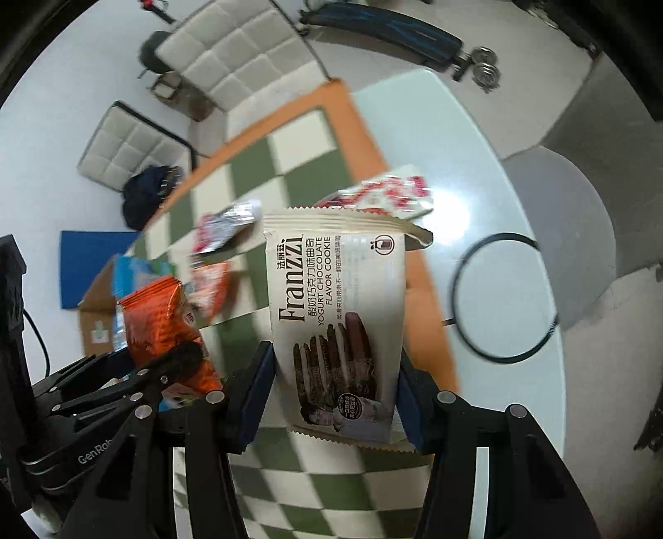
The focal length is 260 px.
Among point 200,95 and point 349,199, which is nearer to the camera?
point 349,199

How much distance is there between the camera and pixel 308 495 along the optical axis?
25.8cm

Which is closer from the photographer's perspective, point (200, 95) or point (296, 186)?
point (296, 186)

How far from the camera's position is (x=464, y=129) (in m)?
0.209

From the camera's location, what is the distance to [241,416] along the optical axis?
67 millimetres

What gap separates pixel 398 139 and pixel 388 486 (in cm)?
39.1

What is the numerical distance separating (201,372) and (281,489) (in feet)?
0.825

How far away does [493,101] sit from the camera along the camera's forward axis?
771mm

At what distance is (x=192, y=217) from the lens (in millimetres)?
345

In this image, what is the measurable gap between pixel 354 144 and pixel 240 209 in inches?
6.35

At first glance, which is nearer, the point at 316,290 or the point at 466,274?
the point at 316,290

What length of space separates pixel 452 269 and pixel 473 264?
0.85 inches

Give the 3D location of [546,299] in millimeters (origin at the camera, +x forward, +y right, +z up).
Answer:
(178, 209, -17)

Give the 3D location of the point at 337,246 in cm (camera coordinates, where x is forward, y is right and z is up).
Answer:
(9.0, 0.3, 1.2)

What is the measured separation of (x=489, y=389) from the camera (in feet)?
0.642

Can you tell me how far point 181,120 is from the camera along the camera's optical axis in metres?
1.353

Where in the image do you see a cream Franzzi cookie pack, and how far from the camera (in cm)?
[335,315], 9.4 cm

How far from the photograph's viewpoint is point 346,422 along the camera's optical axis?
0.100 m
